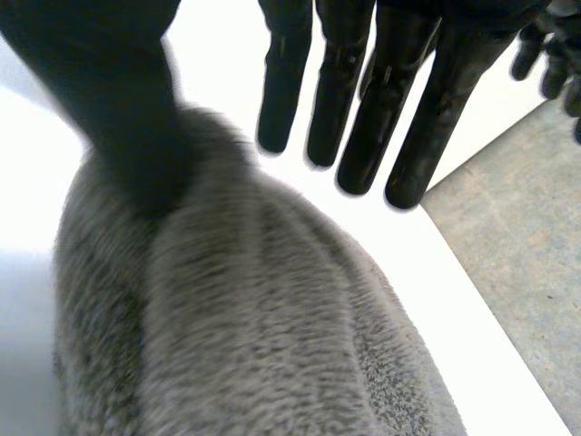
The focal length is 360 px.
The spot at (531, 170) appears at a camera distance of 75 cm.
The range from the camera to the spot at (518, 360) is 61 cm.
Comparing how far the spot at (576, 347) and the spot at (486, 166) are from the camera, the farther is the spot at (486, 166).
